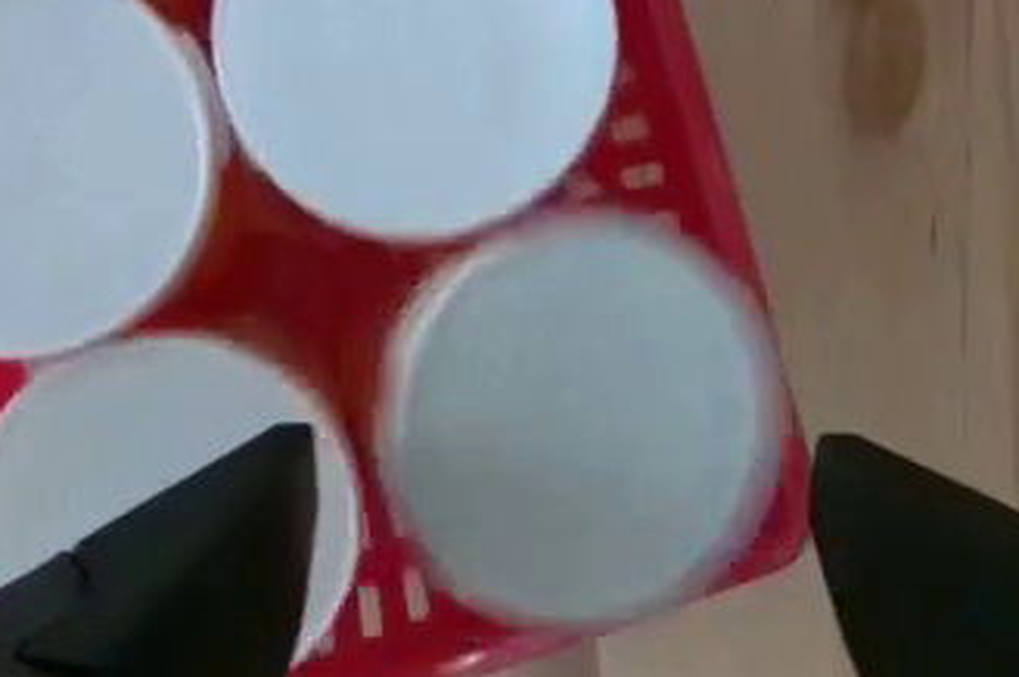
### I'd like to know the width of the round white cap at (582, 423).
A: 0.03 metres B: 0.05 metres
B

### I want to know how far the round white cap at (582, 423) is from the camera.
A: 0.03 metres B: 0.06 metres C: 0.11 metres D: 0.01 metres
C

